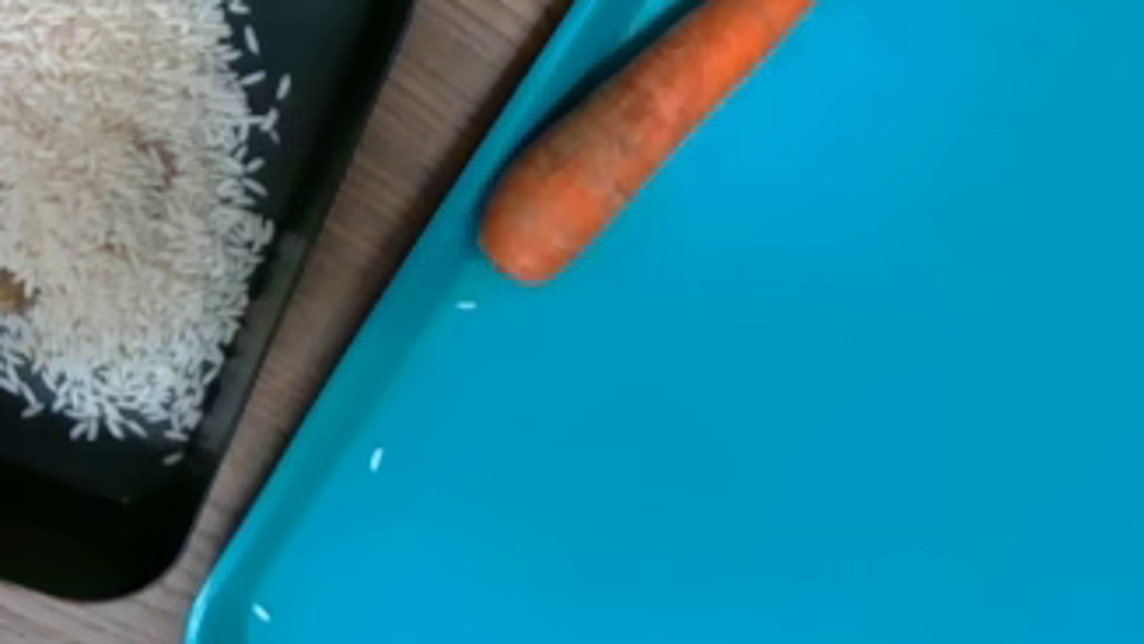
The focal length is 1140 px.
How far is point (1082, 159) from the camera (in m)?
0.309
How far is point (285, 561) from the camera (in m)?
0.320
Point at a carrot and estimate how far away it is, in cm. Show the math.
Location: (572, 180)
Edge pixels: (655, 44), (717, 106)
Apparent span = sqrt((717 - 655)**2 + (106 - 44)**2) = 88 px
Real span ~ 2.1 cm
Distance = focal length * real span / apparent span = 1140 * 2.1 / 88 = 27.2 cm
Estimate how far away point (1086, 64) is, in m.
0.302
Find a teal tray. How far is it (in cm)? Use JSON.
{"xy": [1054, 337], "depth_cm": 32.4}
